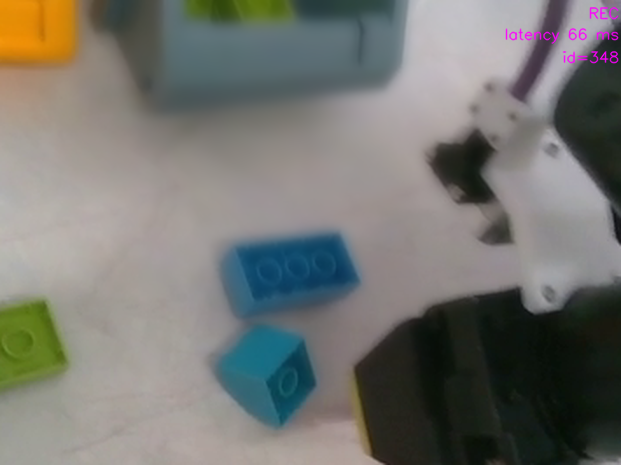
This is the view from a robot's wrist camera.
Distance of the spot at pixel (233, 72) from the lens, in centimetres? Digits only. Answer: 34.7
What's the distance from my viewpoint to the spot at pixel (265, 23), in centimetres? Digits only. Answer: 35.4
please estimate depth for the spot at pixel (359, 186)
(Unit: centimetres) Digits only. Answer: 41.6
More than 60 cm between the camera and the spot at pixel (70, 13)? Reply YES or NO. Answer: NO
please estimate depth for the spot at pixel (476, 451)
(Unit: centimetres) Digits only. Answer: 22.3
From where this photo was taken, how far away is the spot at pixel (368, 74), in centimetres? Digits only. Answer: 40.3
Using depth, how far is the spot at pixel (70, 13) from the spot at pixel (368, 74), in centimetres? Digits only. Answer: 16.3
